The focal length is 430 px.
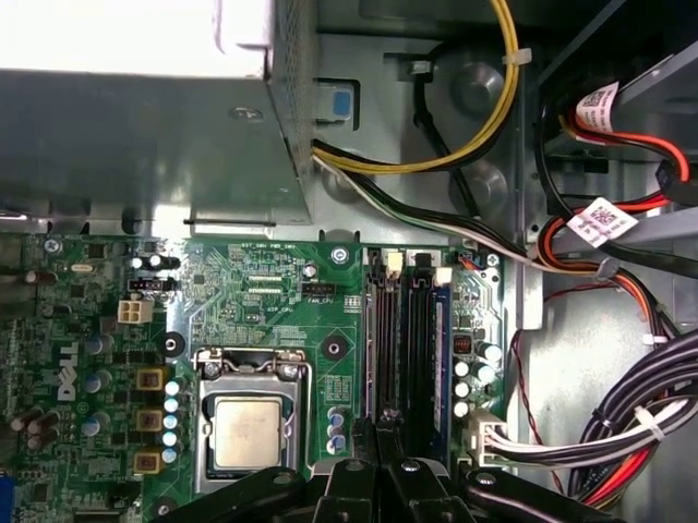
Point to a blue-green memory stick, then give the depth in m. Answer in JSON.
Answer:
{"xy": [441, 349], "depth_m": 0.187}

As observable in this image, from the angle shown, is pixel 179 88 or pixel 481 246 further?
pixel 481 246

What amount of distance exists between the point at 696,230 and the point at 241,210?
151 millimetres

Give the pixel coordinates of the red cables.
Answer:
[664, 143]

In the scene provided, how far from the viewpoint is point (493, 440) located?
17.7 centimetres

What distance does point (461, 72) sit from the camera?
0.726ft

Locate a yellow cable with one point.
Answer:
(471, 148)

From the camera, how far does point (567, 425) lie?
220 mm

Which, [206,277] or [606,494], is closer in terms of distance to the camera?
[606,494]

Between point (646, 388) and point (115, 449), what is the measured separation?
0.221m

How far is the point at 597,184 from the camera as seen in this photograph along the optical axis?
216 mm

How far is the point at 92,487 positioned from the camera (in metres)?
0.194

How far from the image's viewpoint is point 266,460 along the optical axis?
0.193m

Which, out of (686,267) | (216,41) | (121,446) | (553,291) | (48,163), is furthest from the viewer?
(553,291)

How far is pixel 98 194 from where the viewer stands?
151 mm

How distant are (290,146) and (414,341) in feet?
0.397

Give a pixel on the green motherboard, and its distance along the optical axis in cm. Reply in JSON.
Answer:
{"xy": [262, 295], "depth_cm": 20.1}

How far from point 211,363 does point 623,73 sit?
0.650ft

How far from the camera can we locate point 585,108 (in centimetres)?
15.5

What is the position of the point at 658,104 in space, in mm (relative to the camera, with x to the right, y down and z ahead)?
(110, -58, 151)

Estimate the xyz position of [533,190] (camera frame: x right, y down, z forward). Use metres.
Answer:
(0.093, -0.039, 0.215)
